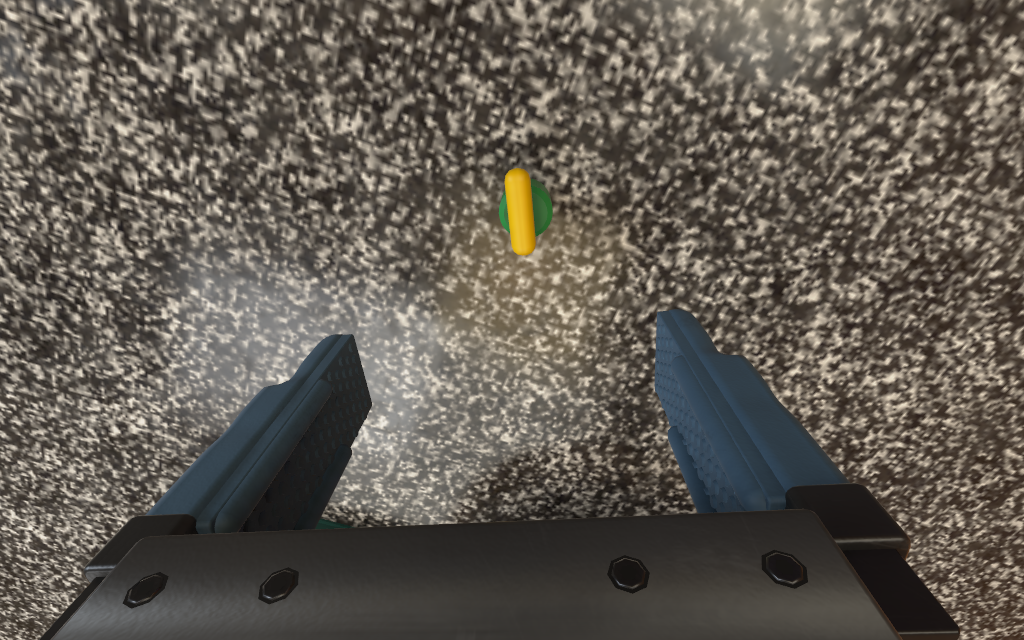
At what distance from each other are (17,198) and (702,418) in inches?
21.49

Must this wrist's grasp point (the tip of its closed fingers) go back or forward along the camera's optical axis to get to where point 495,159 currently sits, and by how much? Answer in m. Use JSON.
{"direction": "forward", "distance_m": 0.209}

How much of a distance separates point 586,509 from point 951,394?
366 millimetres

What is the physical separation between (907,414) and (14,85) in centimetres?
80.1

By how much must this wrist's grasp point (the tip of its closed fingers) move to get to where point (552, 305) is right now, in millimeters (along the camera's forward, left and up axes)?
(261, -37, 26)

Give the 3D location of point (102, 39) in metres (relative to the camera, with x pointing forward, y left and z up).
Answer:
(0.335, 0.291, 0.200)

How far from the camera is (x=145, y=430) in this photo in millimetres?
492

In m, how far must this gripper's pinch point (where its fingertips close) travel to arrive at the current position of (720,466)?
0.07

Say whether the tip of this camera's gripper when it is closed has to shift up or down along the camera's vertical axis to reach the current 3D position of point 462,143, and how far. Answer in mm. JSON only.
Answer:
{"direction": "up", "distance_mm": 147}

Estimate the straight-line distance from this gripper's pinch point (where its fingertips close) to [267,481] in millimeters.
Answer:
77

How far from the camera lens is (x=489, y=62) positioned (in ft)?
1.09

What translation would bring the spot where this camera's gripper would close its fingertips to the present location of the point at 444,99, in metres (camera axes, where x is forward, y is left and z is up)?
(0.191, 0.048, 0.175)

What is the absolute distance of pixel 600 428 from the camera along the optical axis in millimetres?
471

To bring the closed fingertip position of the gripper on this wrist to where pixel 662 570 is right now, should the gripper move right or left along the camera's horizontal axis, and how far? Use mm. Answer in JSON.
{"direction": "right", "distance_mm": 20}

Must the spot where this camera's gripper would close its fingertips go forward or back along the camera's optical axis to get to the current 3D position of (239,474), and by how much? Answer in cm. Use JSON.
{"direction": "back", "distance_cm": 5.9}

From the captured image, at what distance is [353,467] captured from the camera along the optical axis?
50.4cm

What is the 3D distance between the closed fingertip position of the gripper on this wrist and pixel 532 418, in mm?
327

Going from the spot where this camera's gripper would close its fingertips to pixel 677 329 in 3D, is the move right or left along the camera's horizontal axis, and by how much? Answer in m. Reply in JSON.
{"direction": "right", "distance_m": 0.048}

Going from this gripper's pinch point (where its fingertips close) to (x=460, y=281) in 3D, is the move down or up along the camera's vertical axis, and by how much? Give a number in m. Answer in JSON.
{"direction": "up", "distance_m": 0.046}

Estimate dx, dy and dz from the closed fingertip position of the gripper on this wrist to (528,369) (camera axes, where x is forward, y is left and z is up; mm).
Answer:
(290, -17, -33)
